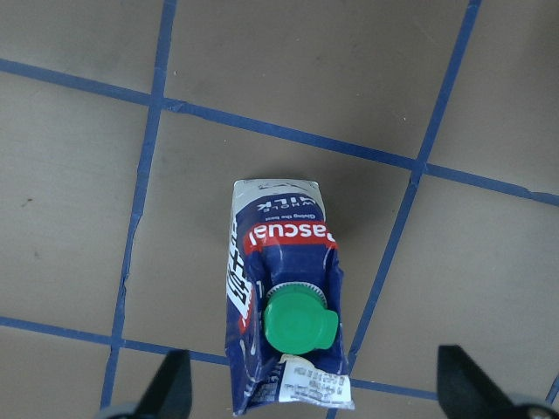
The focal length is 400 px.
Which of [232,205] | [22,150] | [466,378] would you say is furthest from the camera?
[22,150]

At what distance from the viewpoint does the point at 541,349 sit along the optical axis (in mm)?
432

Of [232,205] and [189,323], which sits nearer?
[232,205]

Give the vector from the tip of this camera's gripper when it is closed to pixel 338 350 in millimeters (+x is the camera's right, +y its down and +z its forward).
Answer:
(14, 7, 30)

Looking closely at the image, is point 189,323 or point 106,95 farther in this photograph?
point 189,323

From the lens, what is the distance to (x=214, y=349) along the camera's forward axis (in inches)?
16.16

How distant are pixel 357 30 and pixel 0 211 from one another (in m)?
0.346

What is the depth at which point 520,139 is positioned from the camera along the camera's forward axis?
1.190 feet

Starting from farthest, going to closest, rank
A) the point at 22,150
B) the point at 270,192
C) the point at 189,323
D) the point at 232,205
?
the point at 189,323
the point at 22,150
the point at 232,205
the point at 270,192

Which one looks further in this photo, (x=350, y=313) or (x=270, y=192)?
(x=350, y=313)

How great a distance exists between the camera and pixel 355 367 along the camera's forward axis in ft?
1.397

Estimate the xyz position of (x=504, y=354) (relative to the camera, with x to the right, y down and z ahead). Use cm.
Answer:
(23.6, 15.9, 43.1)

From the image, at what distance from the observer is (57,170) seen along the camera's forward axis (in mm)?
348

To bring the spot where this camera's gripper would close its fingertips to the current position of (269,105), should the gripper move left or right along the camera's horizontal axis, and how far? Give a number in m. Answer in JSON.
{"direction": "left", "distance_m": 0.024}

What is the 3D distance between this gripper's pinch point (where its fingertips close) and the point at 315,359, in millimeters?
38

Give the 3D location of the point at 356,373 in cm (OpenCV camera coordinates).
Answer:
(7.6, 17.7, 42.8)

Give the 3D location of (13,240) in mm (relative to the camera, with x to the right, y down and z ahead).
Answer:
(-246, 31, 365)

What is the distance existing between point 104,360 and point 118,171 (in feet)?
0.646

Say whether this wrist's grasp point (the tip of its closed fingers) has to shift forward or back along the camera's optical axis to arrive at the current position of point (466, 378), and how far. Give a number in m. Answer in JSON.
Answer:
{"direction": "back", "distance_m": 0.037}

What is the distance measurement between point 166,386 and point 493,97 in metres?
0.350

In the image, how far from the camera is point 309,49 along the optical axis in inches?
13.02

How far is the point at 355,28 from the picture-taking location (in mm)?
328

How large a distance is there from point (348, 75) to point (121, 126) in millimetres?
195

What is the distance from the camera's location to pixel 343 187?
14.43 inches

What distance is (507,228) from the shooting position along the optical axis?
0.388 m

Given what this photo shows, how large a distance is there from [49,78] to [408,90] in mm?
297

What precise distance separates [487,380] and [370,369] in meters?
0.332
